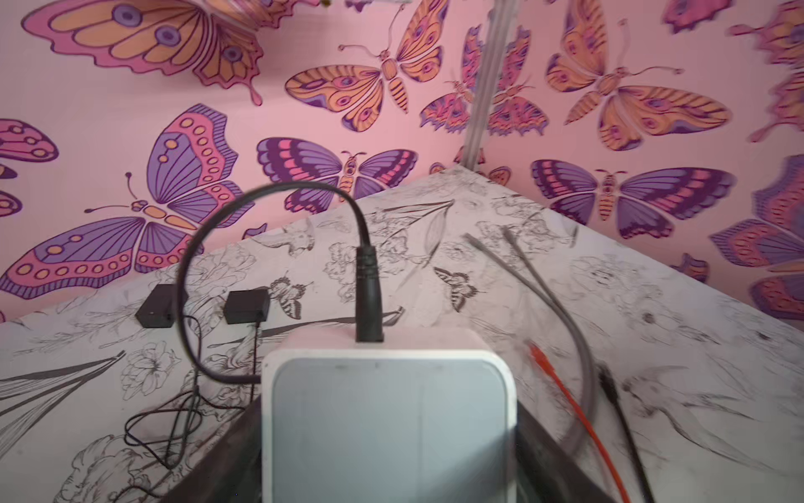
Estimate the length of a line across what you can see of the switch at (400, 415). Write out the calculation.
Actual size ≈ 6.8 cm
Edge pixels: (262, 415), (516, 415)
Size in the image = 516 − 262 = 254 px
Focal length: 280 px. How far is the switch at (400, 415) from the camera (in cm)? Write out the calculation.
Distance from the camera = focal length × actual size / size in the image = 280 × 6.8 / 254 = 7.5 cm
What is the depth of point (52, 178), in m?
0.334
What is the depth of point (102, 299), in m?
0.383
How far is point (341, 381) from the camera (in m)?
0.074
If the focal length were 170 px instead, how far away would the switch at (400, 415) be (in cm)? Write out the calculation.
Distance from the camera = focal length × actual size / size in the image = 170 × 6.8 / 254 = 4.6 cm
